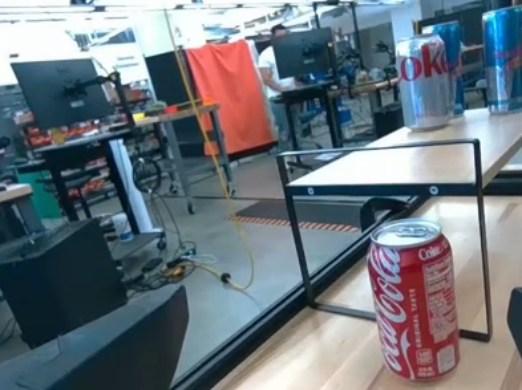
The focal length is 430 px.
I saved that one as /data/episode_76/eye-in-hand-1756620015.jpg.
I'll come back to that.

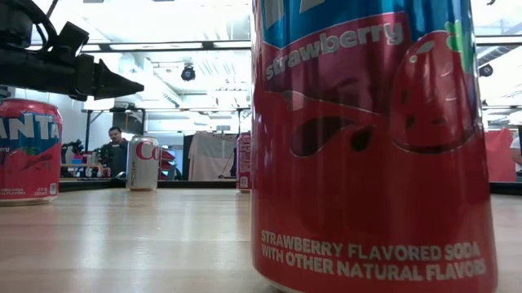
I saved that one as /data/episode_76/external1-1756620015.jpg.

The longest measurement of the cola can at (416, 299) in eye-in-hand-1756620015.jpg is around 5.1 inches.
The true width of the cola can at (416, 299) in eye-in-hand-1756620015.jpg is 2.4 inches.
